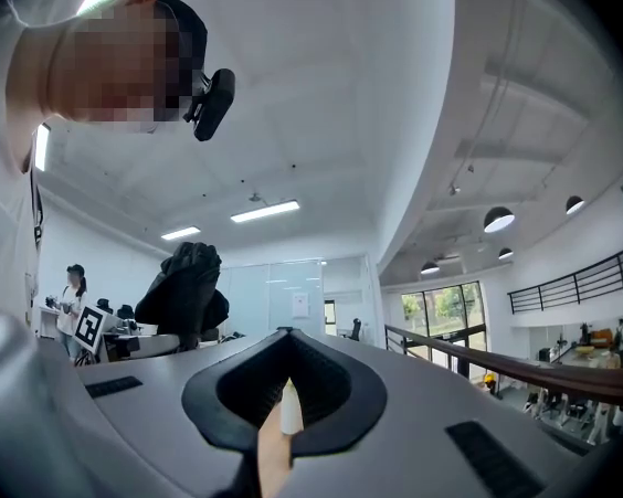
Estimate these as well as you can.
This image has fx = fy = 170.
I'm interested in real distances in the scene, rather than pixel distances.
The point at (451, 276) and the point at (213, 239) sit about 7.68 metres from each other.
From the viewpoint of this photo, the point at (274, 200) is 3.47 metres away.
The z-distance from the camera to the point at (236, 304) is 3.27 metres.
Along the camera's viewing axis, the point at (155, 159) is 2.05 metres out.
